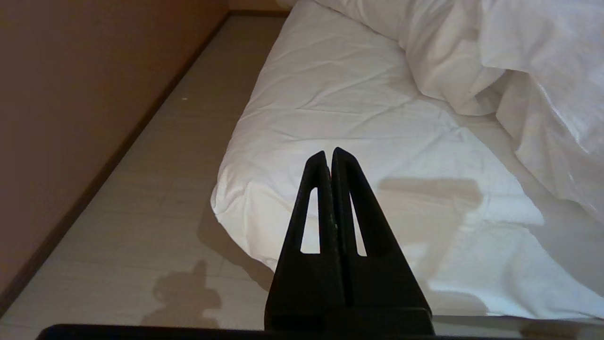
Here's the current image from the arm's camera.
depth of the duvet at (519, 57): 31cm.
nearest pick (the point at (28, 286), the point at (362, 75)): The point at (362, 75).
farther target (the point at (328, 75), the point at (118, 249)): The point at (118, 249).
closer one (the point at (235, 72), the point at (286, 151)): The point at (286, 151).
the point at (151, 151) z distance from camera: 97cm.
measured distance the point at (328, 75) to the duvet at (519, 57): 33cm.
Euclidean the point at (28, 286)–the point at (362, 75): 91cm.
